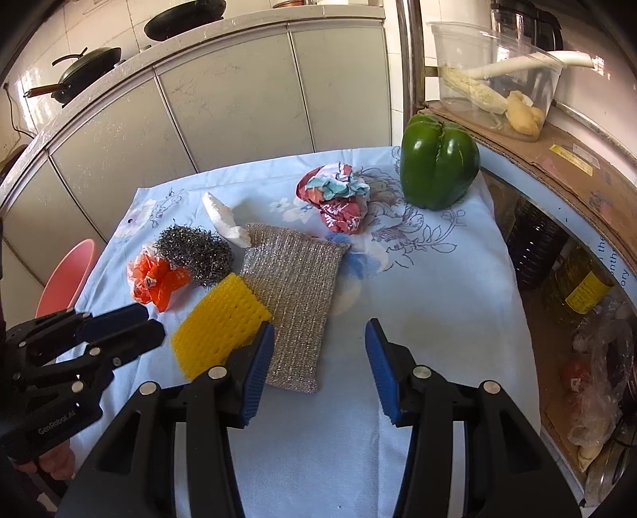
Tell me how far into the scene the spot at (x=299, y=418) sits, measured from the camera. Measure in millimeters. Approximately 128 millimeters.
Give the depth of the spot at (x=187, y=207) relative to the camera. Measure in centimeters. Approximately 28.8 centimeters.
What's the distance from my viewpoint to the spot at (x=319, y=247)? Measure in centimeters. Approximately 20.2 centimeters.
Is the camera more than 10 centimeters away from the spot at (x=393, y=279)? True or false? True.
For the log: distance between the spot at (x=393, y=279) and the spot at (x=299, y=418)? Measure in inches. Approximately 4.7 inches.
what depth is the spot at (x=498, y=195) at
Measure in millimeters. Approximately 411 millimeters.
